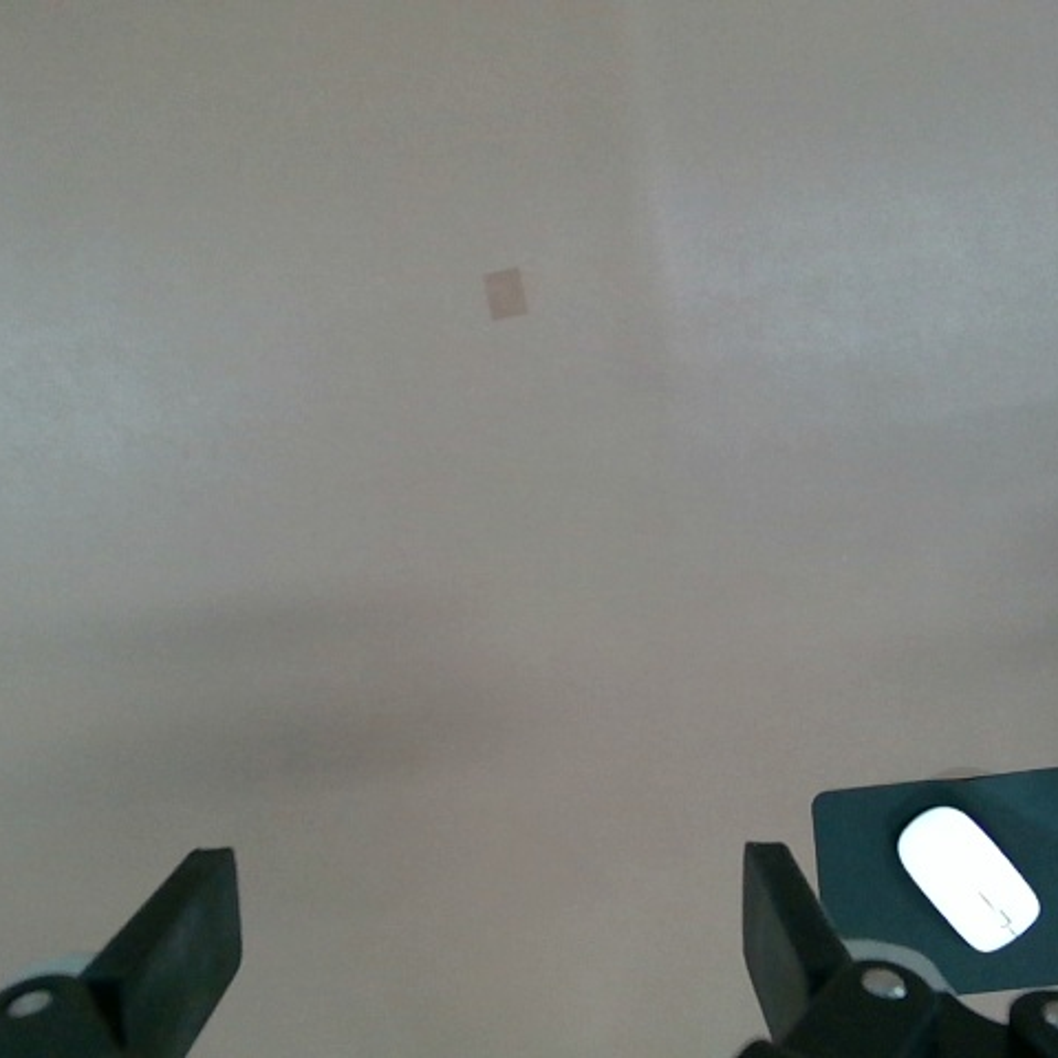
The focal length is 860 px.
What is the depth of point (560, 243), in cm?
53.9
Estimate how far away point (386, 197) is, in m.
0.54
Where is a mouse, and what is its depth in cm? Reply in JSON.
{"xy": [951, 858], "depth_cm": 56.5}
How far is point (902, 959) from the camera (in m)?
0.59
